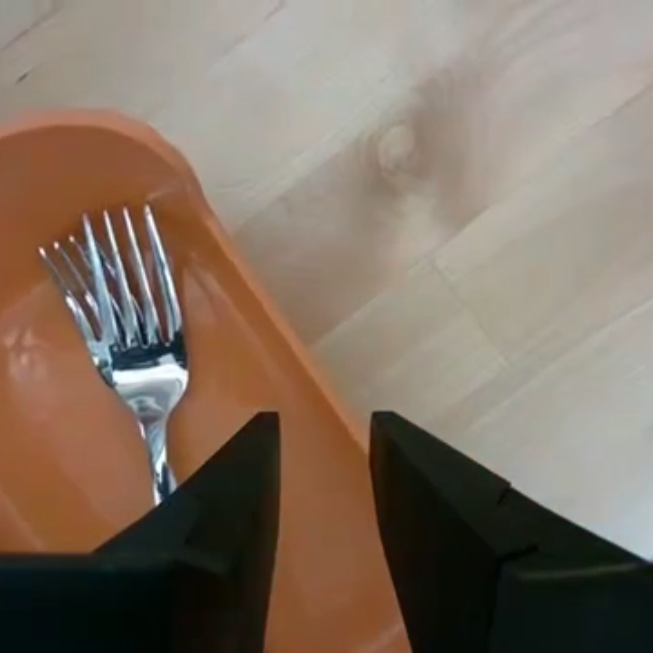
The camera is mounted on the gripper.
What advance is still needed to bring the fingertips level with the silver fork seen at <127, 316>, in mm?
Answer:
87 mm.
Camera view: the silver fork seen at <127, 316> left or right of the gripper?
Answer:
Left, judging by the image.
